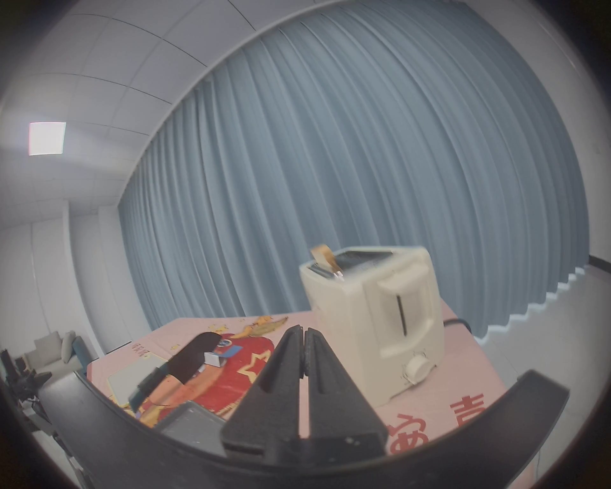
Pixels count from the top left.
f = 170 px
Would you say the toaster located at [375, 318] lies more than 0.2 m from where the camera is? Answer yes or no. no
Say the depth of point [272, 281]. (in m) 1.125 m
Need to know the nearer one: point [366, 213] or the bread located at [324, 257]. the bread located at [324, 257]
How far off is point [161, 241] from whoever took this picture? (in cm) 156.5 cm
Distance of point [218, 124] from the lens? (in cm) 105.5 cm
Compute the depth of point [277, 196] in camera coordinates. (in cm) 98.9 cm
